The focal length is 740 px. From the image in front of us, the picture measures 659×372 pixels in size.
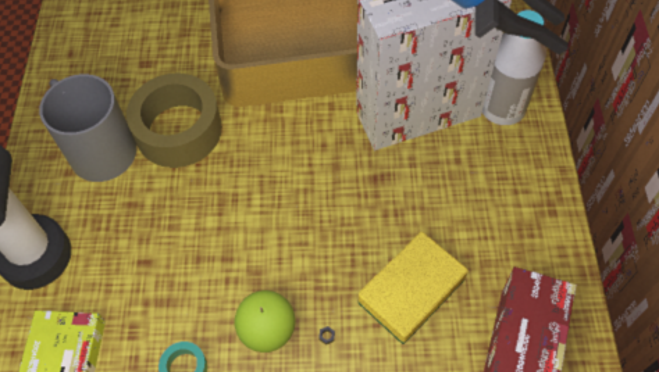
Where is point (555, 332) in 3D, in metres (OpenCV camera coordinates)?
(0.218, 0.141, 0.731)

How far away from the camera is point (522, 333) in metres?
0.73

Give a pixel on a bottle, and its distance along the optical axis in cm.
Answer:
[515, 77], 85.1 cm

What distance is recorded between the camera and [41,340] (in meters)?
0.79

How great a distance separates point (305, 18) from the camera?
40.43 inches

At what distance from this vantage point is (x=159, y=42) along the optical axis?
3.336ft

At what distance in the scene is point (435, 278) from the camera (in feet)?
2.66

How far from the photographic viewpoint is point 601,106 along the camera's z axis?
1.24 m

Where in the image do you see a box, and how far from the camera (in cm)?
(527, 342), 72.7 cm

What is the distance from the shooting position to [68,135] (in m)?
0.82

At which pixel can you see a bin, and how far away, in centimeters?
(285, 25), 102.2 centimeters

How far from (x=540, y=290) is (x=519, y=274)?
2.5 centimetres

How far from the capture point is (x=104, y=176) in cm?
90.4

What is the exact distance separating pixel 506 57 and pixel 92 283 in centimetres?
53.4

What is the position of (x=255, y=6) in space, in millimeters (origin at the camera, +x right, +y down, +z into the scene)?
(-105, -255, 1041)
